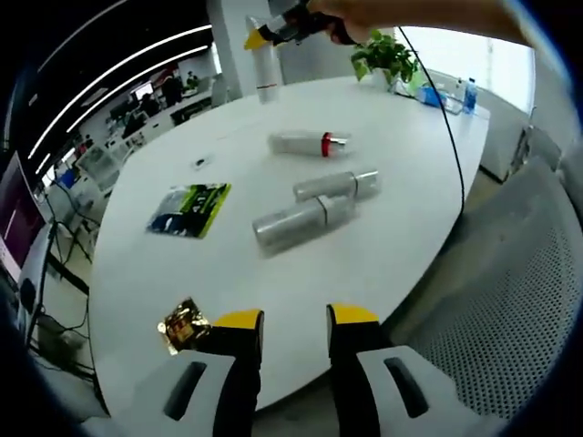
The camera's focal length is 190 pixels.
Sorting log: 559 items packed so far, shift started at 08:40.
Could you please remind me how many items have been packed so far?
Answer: So far, 559 items have been packed.
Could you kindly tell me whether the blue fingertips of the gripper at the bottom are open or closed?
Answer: They're open, but yellow, not blue.
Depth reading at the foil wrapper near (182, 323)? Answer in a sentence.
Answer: Its depth is about 17 cm.
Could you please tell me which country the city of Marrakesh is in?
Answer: Morocco
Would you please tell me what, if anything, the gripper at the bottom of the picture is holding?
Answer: The gripper at the bottom isn't holding anything.
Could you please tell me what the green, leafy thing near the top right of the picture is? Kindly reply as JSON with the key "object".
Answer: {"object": "potted plant"}
